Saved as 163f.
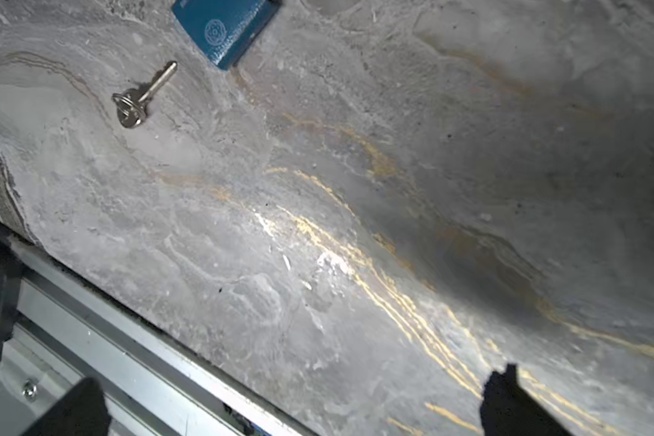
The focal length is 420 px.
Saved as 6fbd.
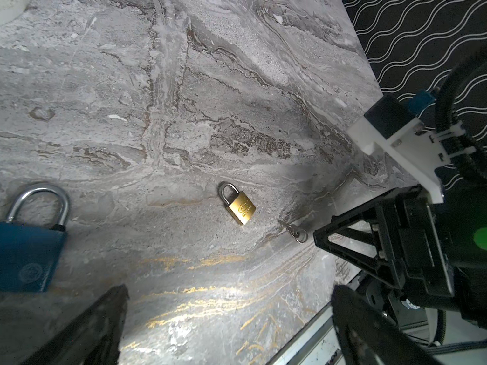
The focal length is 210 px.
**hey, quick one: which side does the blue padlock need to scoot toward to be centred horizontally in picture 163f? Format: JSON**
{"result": "right"}

